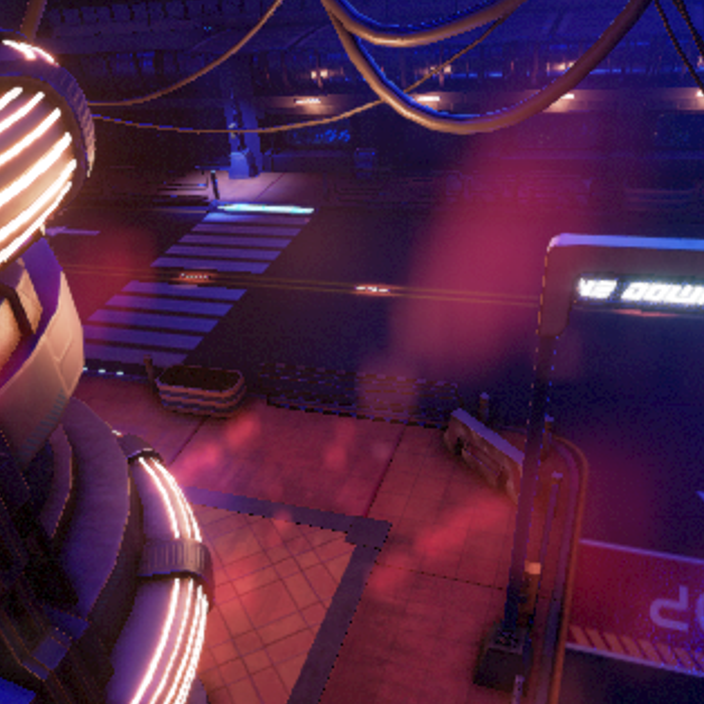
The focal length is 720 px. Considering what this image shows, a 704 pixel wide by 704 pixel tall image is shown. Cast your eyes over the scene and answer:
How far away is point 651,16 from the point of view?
82.6ft

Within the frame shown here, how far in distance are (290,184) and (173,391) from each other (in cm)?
1696

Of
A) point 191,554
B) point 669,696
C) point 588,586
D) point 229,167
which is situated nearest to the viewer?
point 191,554

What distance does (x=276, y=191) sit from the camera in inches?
1270

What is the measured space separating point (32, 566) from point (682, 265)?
6.60 metres

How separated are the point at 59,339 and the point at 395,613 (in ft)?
28.1

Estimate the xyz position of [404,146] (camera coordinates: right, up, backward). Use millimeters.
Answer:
(2071, 8251, -32894)

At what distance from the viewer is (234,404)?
17795mm

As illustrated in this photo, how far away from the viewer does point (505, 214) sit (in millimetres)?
28297

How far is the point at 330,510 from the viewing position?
14841mm

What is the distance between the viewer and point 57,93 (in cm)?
498

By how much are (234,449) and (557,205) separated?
673 inches

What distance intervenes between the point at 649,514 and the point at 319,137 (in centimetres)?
2425

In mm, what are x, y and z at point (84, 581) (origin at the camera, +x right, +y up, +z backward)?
(-2553, -2182, -6371)

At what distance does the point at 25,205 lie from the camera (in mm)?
4336

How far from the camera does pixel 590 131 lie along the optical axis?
3059cm

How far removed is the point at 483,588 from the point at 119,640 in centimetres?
792

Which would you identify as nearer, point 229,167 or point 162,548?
point 162,548

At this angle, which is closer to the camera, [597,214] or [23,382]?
[23,382]

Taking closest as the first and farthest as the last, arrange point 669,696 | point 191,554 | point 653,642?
1. point 191,554
2. point 669,696
3. point 653,642

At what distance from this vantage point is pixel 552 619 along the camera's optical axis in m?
12.1

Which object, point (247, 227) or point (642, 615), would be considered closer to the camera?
point (642, 615)

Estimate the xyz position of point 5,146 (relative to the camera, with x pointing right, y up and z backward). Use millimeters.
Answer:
(-1966, 1113, -4225)
